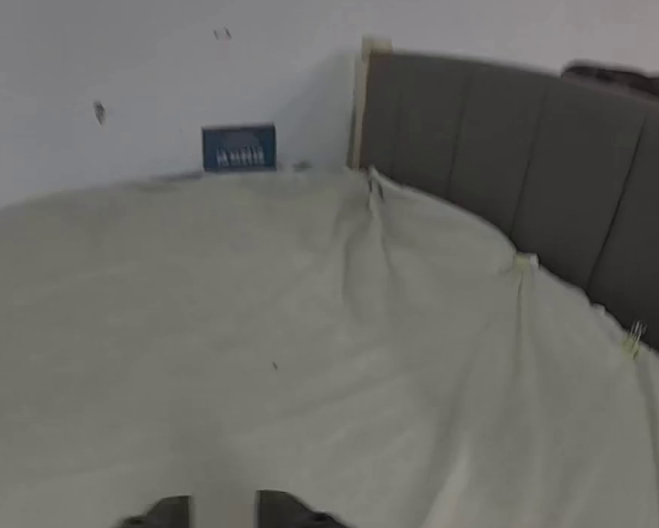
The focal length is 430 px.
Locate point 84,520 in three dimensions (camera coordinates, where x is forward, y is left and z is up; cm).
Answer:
(21.0, 15.3, -16.8)

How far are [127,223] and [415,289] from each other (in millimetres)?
445

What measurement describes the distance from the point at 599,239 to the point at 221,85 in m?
0.778

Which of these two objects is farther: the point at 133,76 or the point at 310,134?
the point at 310,134

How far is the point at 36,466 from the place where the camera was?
233 millimetres

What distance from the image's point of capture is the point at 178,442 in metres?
0.283

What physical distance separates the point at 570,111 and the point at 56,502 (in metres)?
0.696

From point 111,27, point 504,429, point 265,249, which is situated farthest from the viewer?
point 111,27

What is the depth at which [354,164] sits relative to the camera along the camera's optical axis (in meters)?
1.042

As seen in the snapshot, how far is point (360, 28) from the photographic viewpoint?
3.184 ft

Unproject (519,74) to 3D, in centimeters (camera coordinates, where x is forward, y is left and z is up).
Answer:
(57.9, -29.6, 28.4)

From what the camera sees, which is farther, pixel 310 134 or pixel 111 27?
pixel 310 134

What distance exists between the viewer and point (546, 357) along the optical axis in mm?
412

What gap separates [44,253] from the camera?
0.514 m

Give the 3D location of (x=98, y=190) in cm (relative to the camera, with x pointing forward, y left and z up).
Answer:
(76.5, 45.6, 15.9)

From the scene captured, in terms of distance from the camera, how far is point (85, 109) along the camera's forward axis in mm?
748

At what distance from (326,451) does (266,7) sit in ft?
2.967

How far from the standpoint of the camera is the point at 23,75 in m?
0.650

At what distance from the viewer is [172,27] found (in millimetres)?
769

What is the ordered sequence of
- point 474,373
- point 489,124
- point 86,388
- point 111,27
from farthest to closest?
point 111,27 > point 489,124 > point 474,373 > point 86,388

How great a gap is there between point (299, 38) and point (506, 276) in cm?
70.5

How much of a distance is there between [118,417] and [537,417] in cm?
36.1

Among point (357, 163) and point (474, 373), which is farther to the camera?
point (357, 163)
